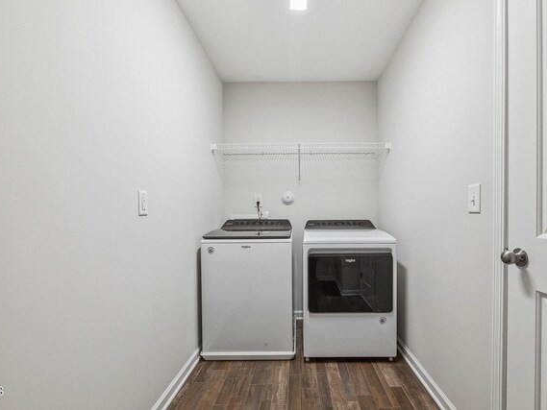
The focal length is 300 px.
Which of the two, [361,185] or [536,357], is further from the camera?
[361,185]

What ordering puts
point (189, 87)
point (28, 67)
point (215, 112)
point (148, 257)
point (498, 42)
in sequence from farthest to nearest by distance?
point (215, 112)
point (189, 87)
point (148, 257)
point (498, 42)
point (28, 67)

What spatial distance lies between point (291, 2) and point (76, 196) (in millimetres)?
1503

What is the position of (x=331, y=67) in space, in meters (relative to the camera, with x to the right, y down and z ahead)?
(0.49, -1.16, 2.53)

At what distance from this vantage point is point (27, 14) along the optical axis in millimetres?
782

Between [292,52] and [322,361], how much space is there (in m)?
2.24

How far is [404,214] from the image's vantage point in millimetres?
2103

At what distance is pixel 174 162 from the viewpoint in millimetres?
1727

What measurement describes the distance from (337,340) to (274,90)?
219 cm

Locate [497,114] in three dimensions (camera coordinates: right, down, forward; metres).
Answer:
(0.80, -0.32, 1.06)

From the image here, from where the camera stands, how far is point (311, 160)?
2820 millimetres

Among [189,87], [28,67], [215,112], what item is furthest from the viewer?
[215,112]

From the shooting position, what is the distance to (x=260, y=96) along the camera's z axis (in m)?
2.84

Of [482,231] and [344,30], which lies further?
[344,30]

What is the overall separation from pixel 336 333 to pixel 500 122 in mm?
1543

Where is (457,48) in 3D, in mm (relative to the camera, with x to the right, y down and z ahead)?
(845, -721, 1373)

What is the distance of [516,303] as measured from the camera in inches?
39.6

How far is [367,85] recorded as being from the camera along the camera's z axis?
2814 mm

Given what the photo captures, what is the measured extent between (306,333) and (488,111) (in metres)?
1.62

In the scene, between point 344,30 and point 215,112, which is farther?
point 215,112

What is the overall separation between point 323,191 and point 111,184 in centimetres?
200

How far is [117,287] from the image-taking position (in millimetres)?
1169

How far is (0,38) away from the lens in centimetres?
71
